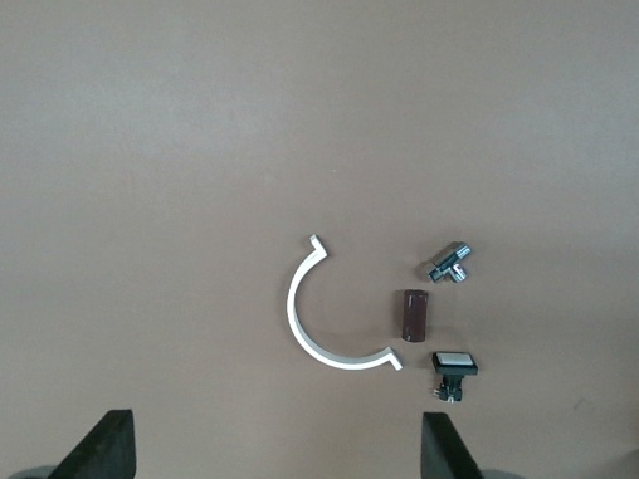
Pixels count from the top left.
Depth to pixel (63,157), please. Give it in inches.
It's 23.6 inches away.
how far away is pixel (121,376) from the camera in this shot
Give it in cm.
Roughly 64.1 centimetres.
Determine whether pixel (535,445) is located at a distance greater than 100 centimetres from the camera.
Nope.
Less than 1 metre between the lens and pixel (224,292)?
Yep.
